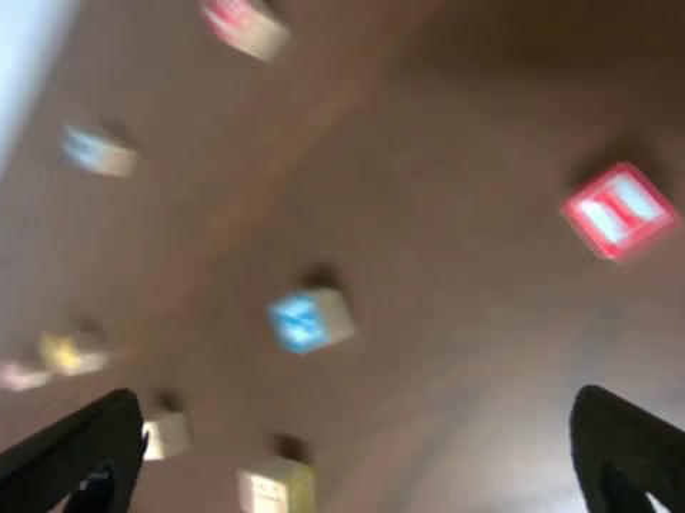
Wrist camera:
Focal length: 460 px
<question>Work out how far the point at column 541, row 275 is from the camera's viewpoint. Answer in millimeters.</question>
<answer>~229 mm</answer>
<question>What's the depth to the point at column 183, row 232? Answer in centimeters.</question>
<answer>~37.3 cm</answer>
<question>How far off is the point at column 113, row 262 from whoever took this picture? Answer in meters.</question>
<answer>~0.428 m</answer>
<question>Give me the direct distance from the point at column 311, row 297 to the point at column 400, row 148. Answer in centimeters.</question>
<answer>~10.2 cm</answer>
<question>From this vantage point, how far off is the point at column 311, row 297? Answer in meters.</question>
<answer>~0.282 m</answer>
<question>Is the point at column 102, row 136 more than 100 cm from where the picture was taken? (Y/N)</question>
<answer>N</answer>
